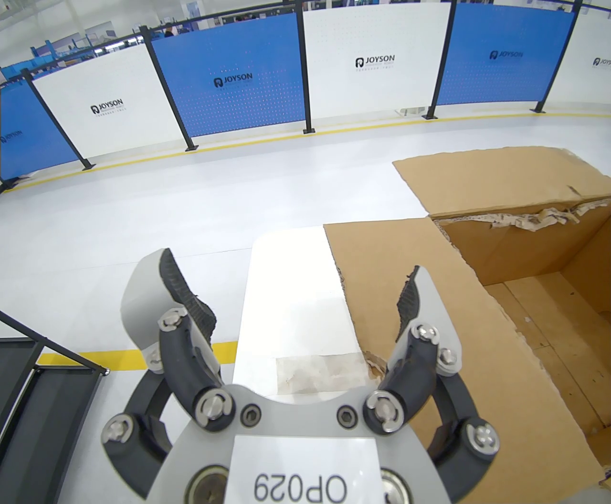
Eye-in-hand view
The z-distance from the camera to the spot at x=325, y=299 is 0.4 metres.
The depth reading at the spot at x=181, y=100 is 2.4 metres.
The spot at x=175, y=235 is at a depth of 1.6 metres.
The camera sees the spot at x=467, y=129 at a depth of 2.3 metres.
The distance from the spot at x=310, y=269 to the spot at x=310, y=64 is 2.6 metres.
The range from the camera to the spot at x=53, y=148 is 2.5 metres.
